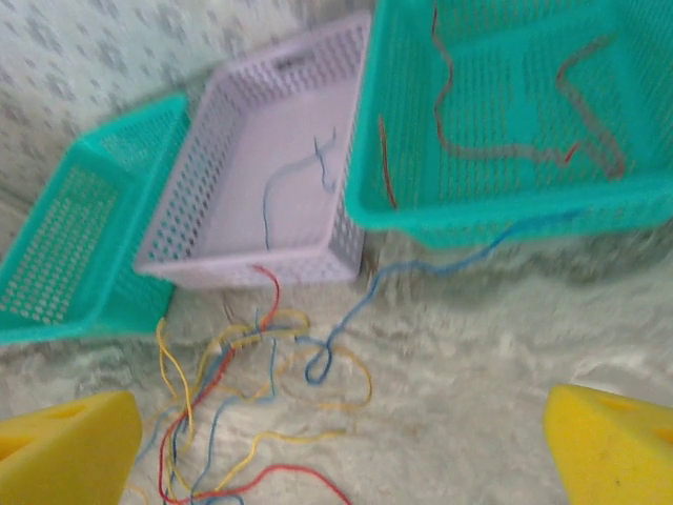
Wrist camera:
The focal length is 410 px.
### Camera distance of the spot at pixel <345, 297>? Answer in metres. Round it. Tell me briefly.
0.41 m.

### Need the closer of the spot at pixel <655, 423> and the spot at pixel <98, 174> to the camera. Answer in a sentence.
That's the spot at pixel <655, 423>.

### Please estimate how far the spot at pixel <98, 174> lies from the spot at pixel <633, 185>. Answer in metres. Round it. Tell me briefly.
Roughly 0.72 m in a straight line.

